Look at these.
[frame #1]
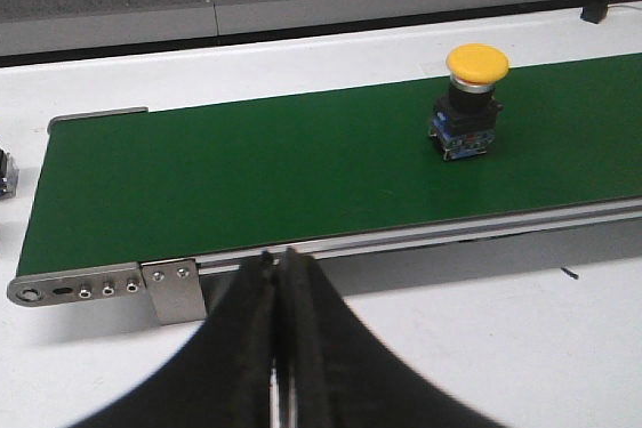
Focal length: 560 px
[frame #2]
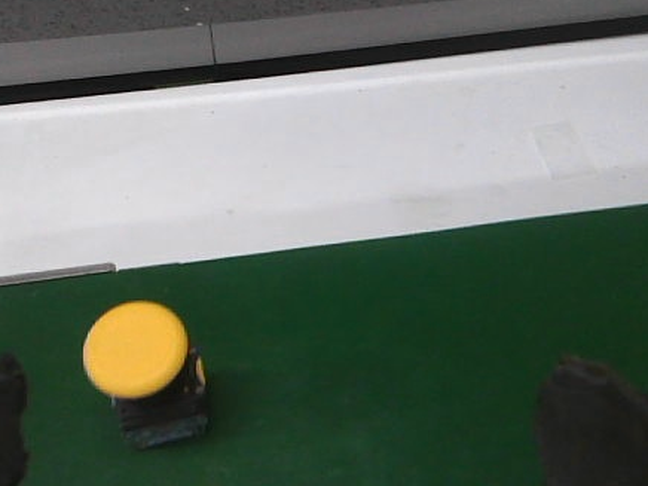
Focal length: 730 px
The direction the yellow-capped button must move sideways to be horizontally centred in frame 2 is right.
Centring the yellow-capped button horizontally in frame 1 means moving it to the left.
